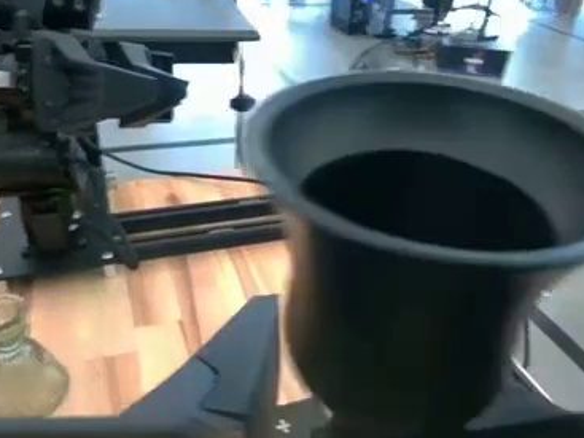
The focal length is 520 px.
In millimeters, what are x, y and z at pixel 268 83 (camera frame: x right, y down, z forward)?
(-172, -955, 3659)

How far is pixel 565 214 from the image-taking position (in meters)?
0.07

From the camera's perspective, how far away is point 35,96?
1.017 feet

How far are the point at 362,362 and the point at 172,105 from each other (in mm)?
317

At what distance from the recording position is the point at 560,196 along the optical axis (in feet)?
0.24

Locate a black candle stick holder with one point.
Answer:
(447, 236)

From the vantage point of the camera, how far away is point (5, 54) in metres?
0.32

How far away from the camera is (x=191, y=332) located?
485mm

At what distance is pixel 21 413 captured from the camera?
39.1cm

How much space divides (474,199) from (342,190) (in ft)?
0.07

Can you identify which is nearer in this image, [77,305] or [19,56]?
[19,56]

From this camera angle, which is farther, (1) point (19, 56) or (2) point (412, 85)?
(1) point (19, 56)

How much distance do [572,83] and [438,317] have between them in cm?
466.9

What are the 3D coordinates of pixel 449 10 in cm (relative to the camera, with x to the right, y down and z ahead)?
(133.1, -176.7, 444.1)

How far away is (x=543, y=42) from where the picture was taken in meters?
5.04

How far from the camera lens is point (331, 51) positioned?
446.2 cm

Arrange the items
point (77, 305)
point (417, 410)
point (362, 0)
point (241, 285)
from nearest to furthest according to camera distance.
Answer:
point (417, 410) → point (77, 305) → point (241, 285) → point (362, 0)

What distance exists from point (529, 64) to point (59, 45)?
478.7 cm
